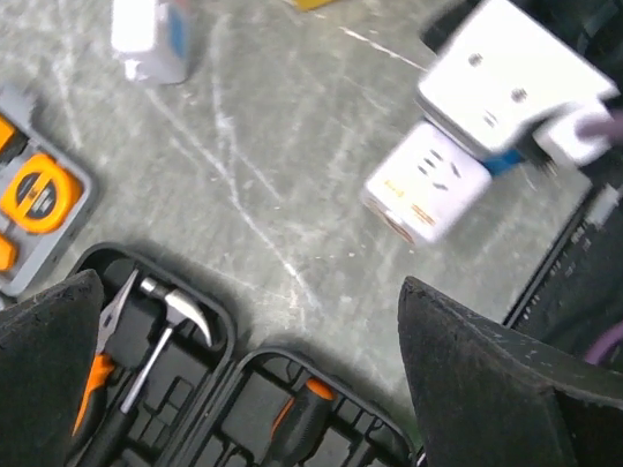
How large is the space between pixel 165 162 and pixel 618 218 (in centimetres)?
34.3

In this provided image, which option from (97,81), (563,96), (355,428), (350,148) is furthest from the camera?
(97,81)

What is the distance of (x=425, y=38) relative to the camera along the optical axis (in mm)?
245

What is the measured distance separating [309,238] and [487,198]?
0.134 meters

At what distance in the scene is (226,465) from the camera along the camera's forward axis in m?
0.367

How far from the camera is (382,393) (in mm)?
380

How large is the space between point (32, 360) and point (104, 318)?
0.306m

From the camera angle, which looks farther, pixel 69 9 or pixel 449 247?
pixel 69 9

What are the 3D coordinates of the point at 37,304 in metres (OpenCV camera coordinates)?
(-0.062, 0.016, 0.108)

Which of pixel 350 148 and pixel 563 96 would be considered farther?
pixel 350 148

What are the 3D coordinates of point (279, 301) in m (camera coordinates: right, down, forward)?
(-0.026, 0.053, 0.392)

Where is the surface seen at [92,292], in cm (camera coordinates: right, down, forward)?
(-6.1, 1.6, 13.5)

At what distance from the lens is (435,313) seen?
4.63 inches

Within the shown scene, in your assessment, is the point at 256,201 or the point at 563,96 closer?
the point at 563,96

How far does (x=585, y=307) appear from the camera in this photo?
0.365 m

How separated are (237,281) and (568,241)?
24.6 centimetres

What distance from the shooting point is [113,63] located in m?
0.417

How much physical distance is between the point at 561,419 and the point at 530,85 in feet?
0.496

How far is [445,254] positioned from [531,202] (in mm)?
71

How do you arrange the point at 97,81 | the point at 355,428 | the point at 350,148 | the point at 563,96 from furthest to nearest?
the point at 97,81, the point at 350,148, the point at 355,428, the point at 563,96

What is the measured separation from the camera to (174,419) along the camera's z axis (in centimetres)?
37.3

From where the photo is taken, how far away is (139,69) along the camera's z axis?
363 mm

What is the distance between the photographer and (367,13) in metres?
0.393
